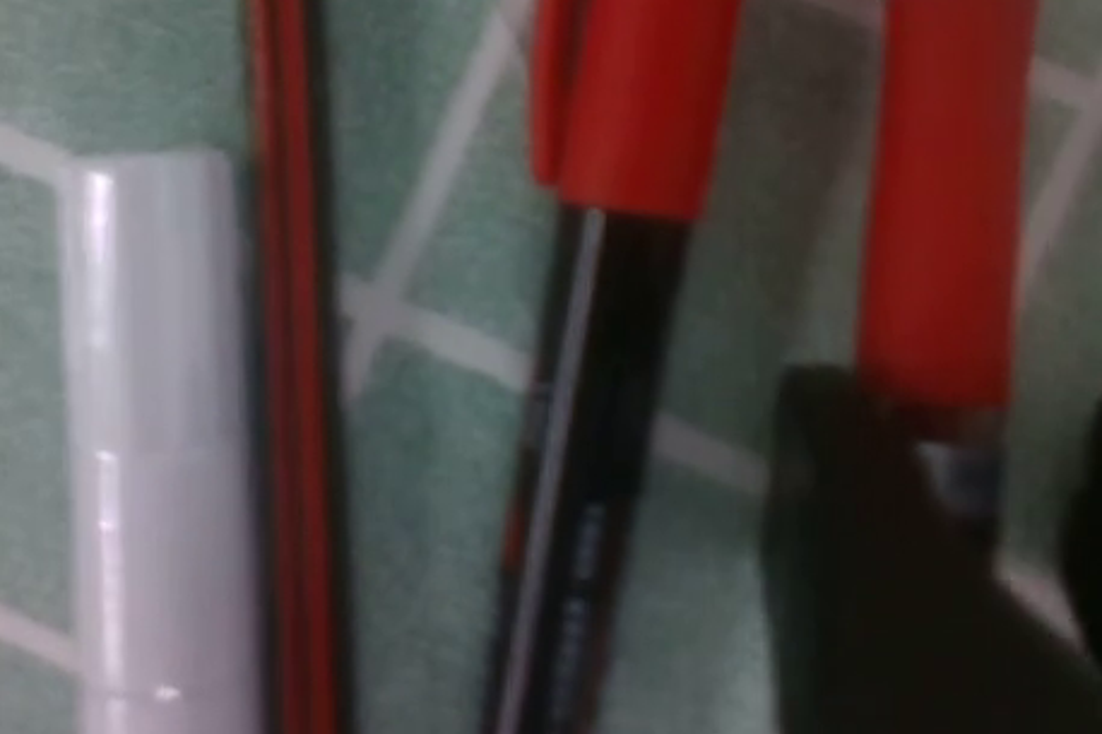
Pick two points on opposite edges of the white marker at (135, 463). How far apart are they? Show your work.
True size ~ 1.6 cm
Edge pixels: (68, 466), (253, 459)
Apparent size = sqrt((253 - 68)**2 + (466 - 459)**2) = 185 px
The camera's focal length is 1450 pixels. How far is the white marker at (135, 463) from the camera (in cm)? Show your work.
Distance = focal length * true size / apparent size = 1450 * 1.6 / 185 = 12.5 cm
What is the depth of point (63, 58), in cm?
13.5
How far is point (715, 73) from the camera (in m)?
0.12
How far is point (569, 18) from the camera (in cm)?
12.5
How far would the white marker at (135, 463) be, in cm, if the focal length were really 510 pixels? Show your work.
Distance = focal length * true size / apparent size = 510 * 1.6 / 185 = 4.4 cm
